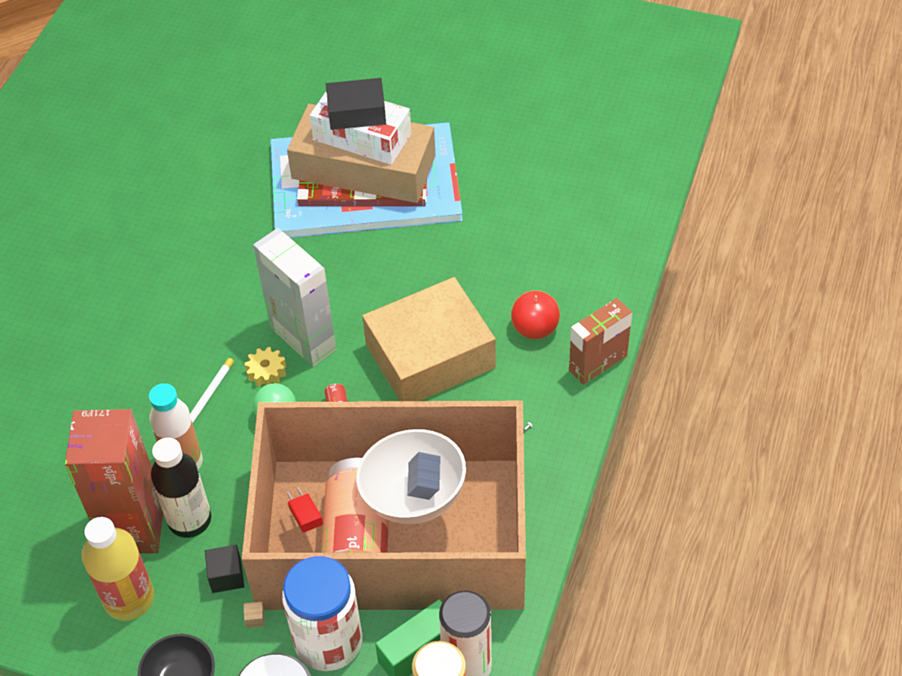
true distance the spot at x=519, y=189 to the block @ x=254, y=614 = 71 cm
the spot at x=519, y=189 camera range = 207 cm
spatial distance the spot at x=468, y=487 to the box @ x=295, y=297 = 30 cm
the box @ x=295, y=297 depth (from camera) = 180 cm
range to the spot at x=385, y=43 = 224 cm
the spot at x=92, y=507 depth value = 166 cm
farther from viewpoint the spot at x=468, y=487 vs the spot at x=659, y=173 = The spot at x=659, y=173
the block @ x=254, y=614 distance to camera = 168 cm
